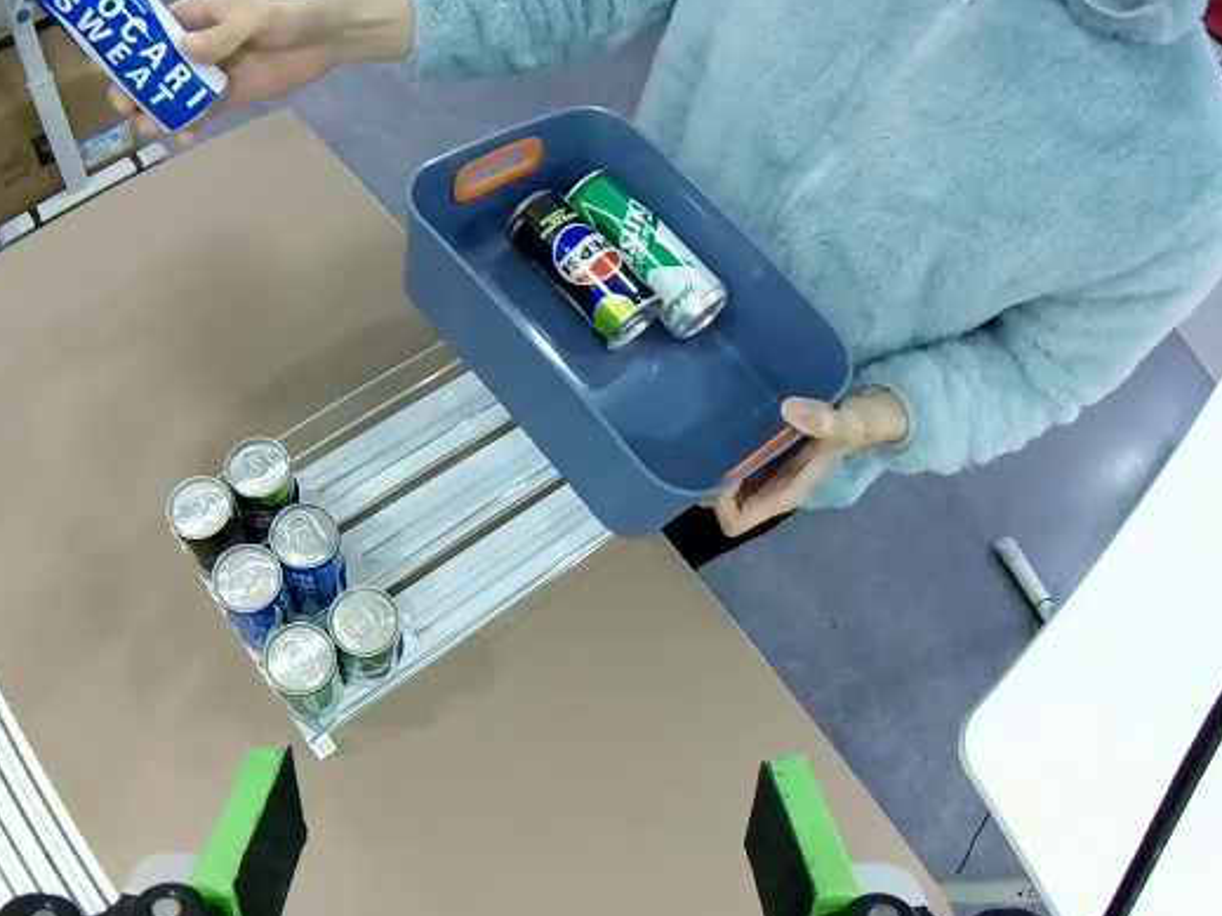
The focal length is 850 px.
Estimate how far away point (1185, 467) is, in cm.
98.4
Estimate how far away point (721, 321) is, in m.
0.609
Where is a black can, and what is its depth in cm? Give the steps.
Location: (568, 250)
Opposite edges: (558, 289), (608, 243)
Apparent size = √((608 - 558)² + (289 - 243)²) = 68 px
True size ≈ 4.8 cm
Depth = focal length · true size / apparent size = 850 · 4.8 / 68 = 60.0 cm
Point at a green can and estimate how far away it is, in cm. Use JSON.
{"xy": [693, 297], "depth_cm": 56.1}
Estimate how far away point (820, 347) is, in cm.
55.6
